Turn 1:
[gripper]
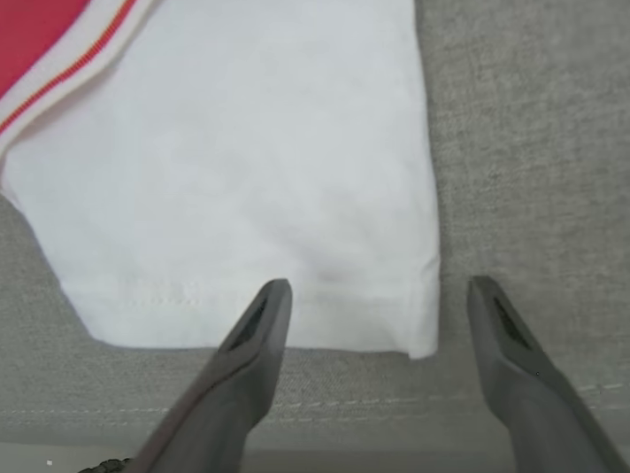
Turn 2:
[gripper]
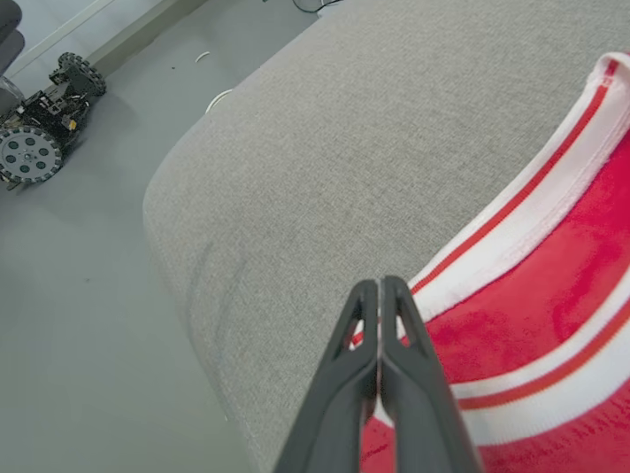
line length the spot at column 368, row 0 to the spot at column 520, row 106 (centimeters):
29.7
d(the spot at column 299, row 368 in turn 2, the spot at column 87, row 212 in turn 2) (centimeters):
122.6
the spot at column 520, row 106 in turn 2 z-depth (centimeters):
21.7
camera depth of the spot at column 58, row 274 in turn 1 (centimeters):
16.6
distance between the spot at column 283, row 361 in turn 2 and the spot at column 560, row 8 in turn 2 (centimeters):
26.6
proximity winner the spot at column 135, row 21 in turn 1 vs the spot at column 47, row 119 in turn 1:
spot at column 135, row 21 in turn 1
